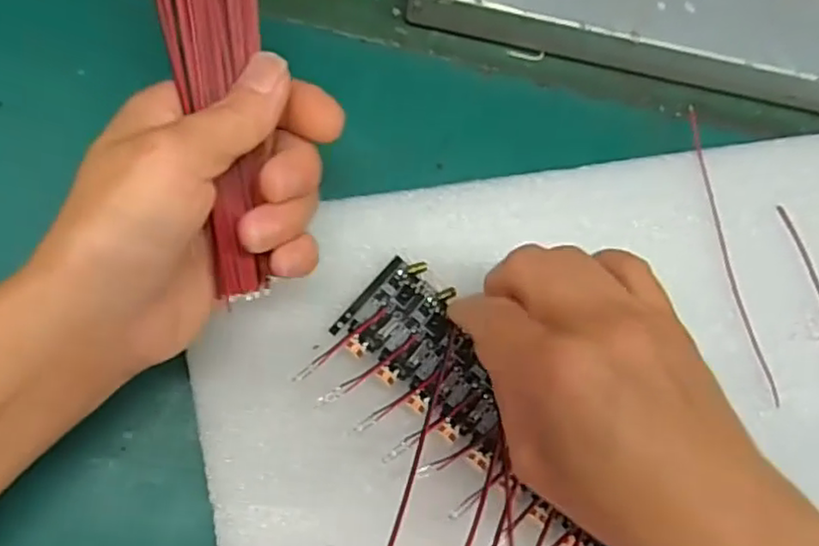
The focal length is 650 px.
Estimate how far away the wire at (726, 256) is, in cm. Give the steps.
Edges: (687, 110), (774, 406)
True size ≈ 12.9 cm
Size in the image = √((774 − 687)² + (406 − 110)²) = 309 px
Distance = focal length × true size ÷ size in the image = 650 × 12.9 ÷ 309 = 27.1 cm
